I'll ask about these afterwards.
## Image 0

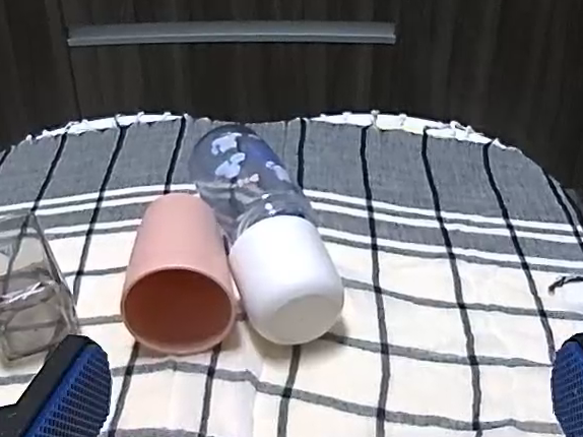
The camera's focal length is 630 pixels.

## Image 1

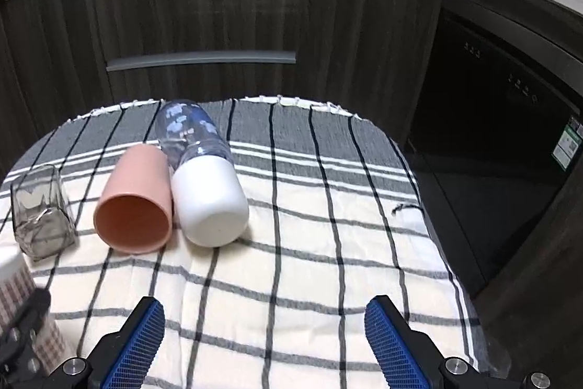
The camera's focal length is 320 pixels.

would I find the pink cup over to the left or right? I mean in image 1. left
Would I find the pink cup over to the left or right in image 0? left
